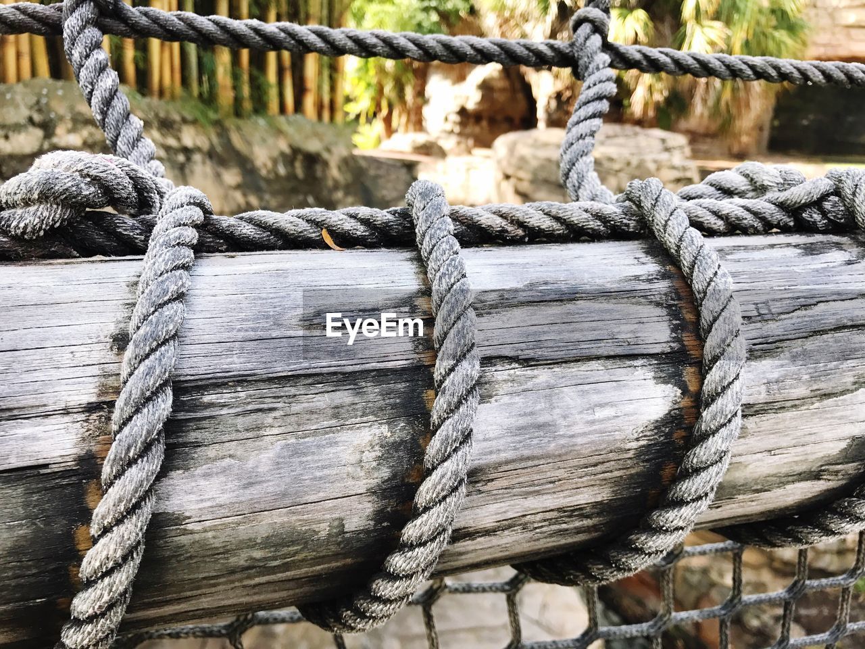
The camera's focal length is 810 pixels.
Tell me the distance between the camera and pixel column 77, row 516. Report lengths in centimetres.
Close to 83.0 cm.
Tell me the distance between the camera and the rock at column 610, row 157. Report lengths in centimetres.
Close to 384.3 cm.
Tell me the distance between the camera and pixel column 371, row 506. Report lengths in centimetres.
Close to 87.4 cm.
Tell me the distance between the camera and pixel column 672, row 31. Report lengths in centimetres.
Close to 438.5 cm.
